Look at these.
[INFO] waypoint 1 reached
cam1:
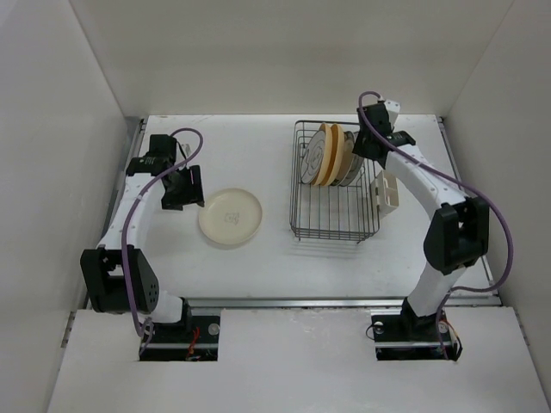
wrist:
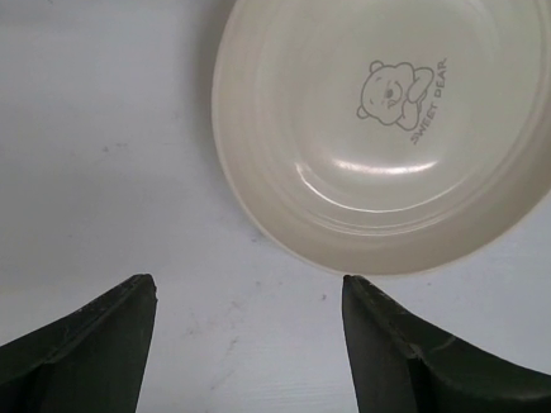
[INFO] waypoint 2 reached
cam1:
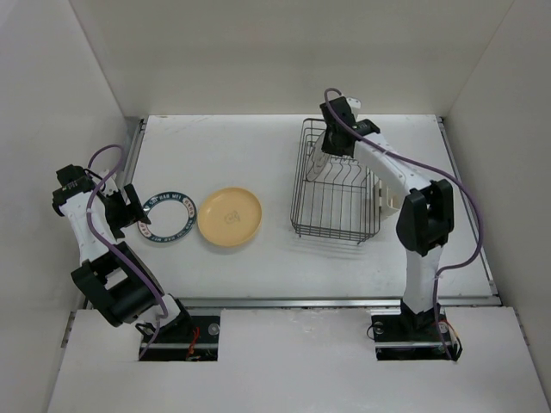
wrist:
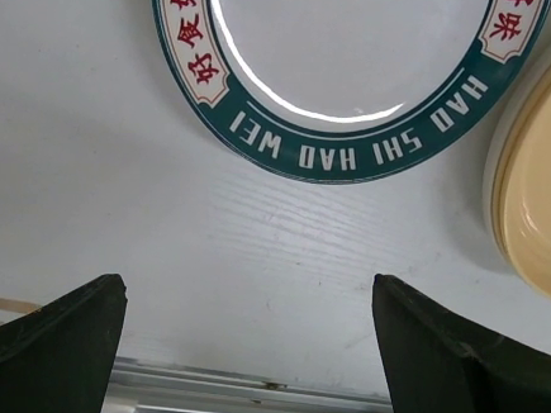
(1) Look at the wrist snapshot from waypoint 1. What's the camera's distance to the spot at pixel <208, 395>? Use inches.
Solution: 13.3 inches
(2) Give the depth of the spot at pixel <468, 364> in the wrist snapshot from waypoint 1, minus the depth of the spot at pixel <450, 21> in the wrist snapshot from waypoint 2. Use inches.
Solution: -6.3 inches
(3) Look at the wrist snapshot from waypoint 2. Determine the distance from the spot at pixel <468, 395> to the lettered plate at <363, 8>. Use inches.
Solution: 7.6 inches
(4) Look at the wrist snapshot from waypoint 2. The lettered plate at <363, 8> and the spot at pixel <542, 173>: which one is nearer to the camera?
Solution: the lettered plate at <363, 8>
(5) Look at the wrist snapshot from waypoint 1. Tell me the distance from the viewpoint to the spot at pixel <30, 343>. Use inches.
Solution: 3.5 inches
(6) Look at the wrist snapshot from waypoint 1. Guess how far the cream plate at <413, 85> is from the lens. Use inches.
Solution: 10.2 inches
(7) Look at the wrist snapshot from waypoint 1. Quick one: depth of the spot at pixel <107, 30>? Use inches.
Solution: 8.8 inches
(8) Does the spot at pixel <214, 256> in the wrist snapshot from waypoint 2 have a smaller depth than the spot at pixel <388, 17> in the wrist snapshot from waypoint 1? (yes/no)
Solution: no
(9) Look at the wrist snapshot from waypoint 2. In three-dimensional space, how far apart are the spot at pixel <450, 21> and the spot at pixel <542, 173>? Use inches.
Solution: 4.7 inches
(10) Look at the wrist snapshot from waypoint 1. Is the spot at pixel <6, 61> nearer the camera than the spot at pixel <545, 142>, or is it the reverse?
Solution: the spot at pixel <6, 61>
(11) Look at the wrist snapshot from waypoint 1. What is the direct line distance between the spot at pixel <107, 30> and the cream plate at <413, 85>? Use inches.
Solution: 6.0 inches
